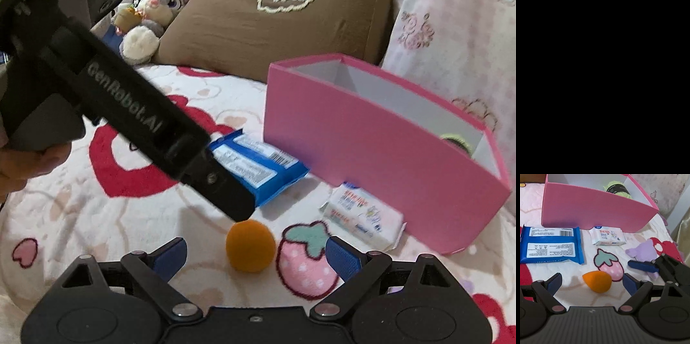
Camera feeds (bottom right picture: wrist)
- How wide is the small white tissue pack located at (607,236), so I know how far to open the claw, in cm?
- Looks like 4.7 centimeters.
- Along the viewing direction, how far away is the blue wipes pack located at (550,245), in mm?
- The depth is 208 millimeters.
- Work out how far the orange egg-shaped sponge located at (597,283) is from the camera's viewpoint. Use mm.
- 195 millimeters or so.
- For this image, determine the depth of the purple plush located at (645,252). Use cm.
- Around 27.0 centimeters.
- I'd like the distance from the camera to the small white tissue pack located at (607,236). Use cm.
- 27.0 centimeters, roughly.
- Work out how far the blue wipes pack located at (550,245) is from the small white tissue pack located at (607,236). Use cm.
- Estimated: 13.2 centimeters.
